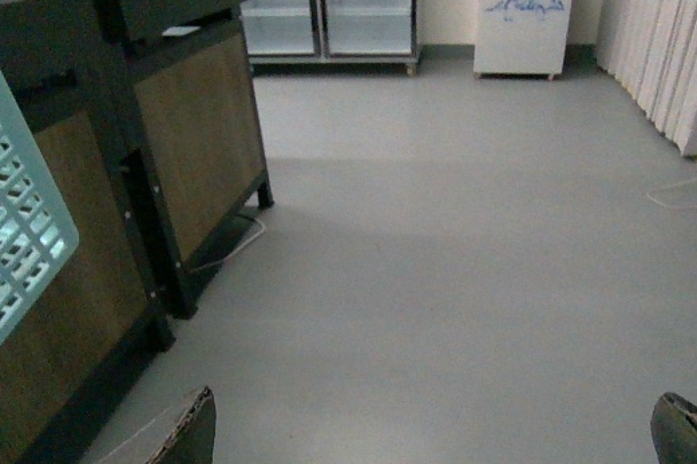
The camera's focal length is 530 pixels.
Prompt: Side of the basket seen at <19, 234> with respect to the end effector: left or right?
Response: left

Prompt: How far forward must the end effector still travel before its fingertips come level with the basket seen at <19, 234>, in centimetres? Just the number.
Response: 25.8

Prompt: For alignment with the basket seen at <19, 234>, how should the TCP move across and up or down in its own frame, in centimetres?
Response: 26.5 left, 8.1 down

